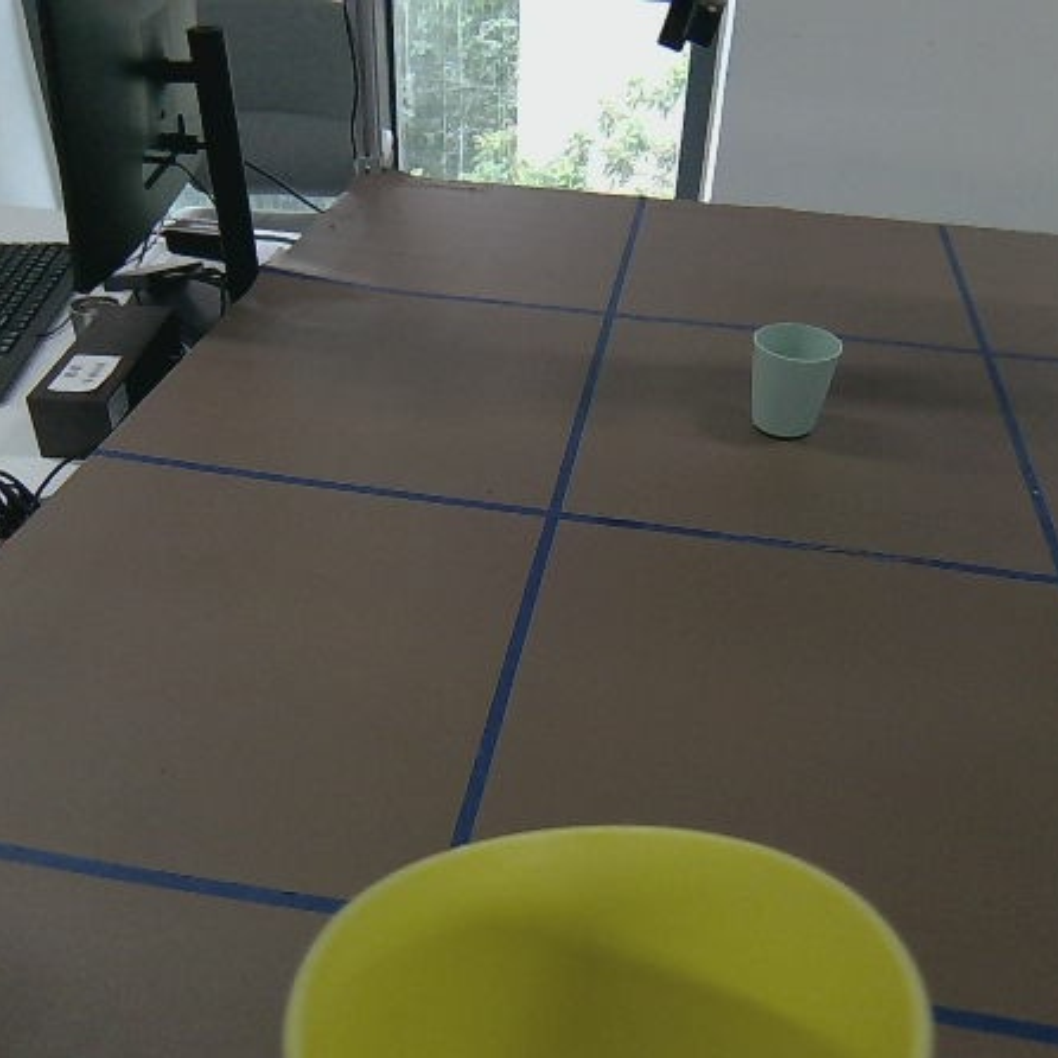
Operator: Jaw opening for the green cup at (793, 354)?
Robot: ~6.6 cm
Operator: What's the physical length of the green cup at (793, 354)?
Robot: ~10.5 cm
